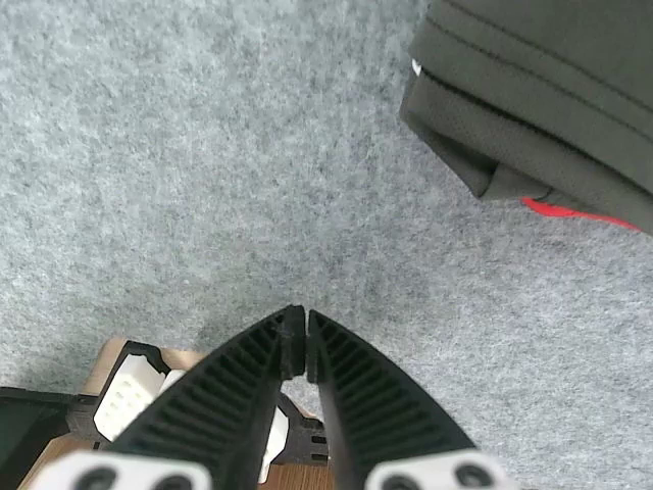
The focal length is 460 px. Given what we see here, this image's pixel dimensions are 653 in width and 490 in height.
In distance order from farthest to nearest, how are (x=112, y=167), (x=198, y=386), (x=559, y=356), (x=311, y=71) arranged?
(x=559, y=356) → (x=112, y=167) → (x=311, y=71) → (x=198, y=386)

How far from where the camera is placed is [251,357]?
110 millimetres

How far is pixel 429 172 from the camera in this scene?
0.18 metres

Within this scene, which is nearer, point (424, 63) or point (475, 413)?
point (424, 63)

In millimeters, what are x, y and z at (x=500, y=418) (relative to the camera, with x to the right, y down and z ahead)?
(88, 93, 249)

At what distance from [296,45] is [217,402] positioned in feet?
0.40

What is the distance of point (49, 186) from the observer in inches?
7.97

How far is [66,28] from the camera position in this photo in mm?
166

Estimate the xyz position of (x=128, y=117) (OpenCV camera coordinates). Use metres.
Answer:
(-0.082, -0.050, 0.182)

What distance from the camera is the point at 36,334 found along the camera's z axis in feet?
0.83

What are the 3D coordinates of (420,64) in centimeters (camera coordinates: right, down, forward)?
(2.4, -5.1, 13.1)

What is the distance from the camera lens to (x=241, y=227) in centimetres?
20.2

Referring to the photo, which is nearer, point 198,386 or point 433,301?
point 198,386

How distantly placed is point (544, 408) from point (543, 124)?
173mm

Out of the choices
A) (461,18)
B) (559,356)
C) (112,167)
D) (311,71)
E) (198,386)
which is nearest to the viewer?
(198,386)

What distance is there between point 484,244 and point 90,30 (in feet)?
0.56

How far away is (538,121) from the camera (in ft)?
0.43

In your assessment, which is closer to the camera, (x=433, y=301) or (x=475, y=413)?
(x=433, y=301)

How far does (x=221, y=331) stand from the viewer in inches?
9.20

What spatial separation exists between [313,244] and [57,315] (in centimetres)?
14.8

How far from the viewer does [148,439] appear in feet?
0.27

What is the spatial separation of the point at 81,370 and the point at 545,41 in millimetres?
277
